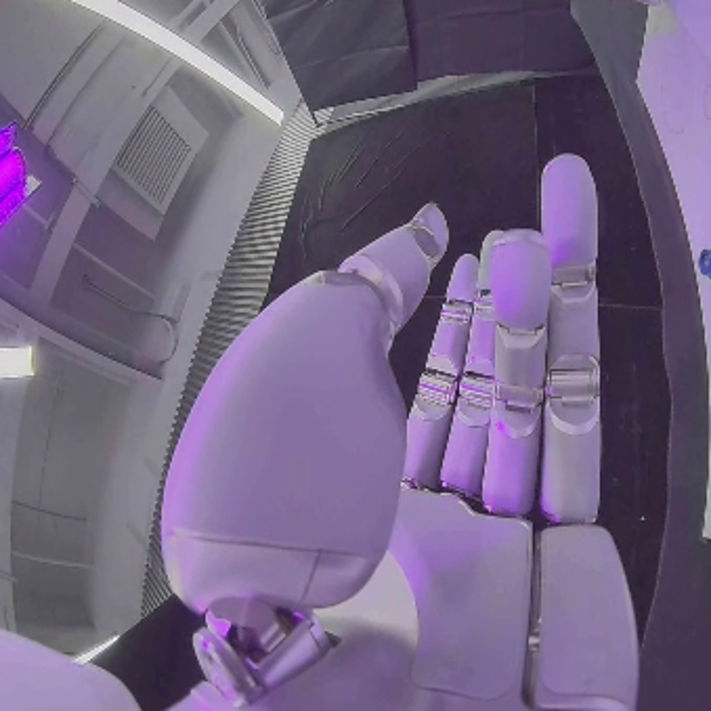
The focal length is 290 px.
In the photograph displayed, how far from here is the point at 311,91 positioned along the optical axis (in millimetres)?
1158

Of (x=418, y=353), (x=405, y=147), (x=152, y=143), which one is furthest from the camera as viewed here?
(x=152, y=143)

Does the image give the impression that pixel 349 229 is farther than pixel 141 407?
No

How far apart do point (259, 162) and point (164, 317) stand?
3.021 ft

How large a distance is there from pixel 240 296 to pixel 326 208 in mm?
487

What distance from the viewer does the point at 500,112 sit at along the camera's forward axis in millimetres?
801

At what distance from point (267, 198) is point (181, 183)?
69.8 cm

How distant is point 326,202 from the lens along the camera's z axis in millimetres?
1105

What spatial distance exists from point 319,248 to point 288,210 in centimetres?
32.7

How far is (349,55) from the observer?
970mm

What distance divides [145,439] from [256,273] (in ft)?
3.02

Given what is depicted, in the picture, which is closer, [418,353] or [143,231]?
[418,353]

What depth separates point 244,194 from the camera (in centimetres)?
149.1

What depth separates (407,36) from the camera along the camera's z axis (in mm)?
835

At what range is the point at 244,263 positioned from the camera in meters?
1.27

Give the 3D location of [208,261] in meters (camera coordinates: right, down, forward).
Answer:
(-0.804, -0.393, 1.411)

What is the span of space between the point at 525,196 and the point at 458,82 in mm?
621

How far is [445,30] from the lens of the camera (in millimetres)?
779

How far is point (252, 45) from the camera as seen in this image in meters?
1.86

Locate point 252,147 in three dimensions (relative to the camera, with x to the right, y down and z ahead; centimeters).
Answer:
(-70.8, -108.4, 163.8)

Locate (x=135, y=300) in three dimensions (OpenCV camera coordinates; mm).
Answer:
(-1262, -218, 1359)

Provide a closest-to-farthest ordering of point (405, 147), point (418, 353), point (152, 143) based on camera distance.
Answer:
point (418, 353) → point (405, 147) → point (152, 143)

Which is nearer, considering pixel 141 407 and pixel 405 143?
pixel 405 143
